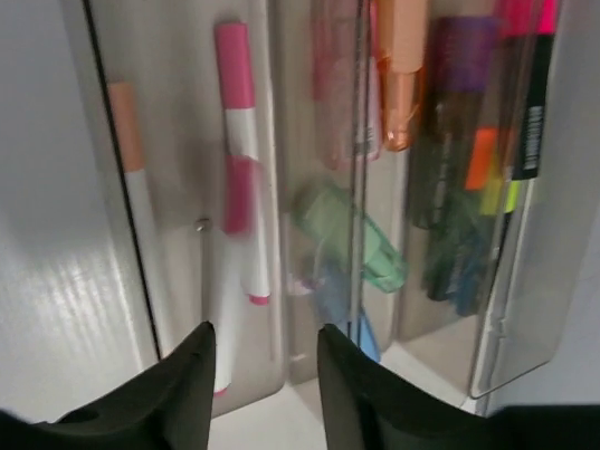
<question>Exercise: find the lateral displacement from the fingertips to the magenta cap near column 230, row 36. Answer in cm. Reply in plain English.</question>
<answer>To line the gripper up with the magenta cap near column 230, row 36, it needs to move 1.3 centimeters to the left.</answer>
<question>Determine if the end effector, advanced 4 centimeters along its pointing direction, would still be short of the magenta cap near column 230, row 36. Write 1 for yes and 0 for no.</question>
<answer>1</answer>
